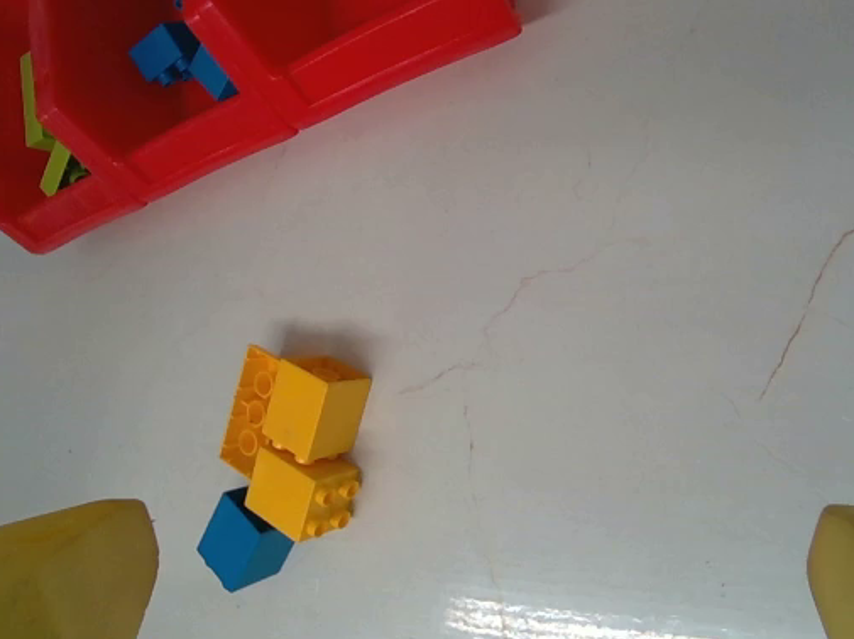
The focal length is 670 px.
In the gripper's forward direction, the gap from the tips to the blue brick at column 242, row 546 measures 161 millimetres.
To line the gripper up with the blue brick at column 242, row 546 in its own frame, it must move 179 millimetres down.
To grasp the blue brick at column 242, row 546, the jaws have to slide left.
